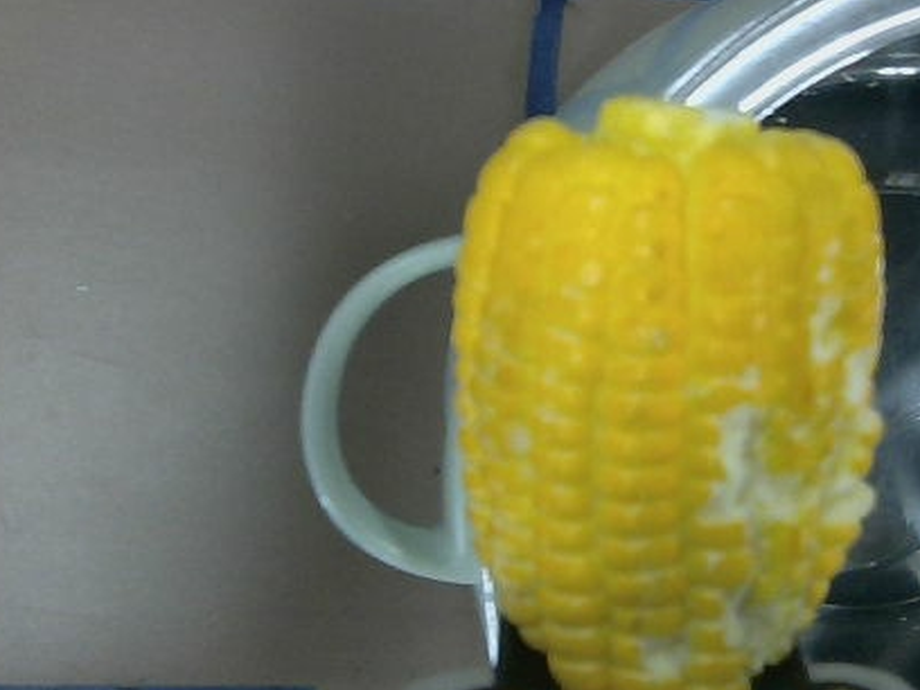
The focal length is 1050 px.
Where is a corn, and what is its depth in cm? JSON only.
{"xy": [668, 334], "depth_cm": 11.8}
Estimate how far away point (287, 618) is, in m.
0.339
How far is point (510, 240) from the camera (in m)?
0.126
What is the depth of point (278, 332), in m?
0.331
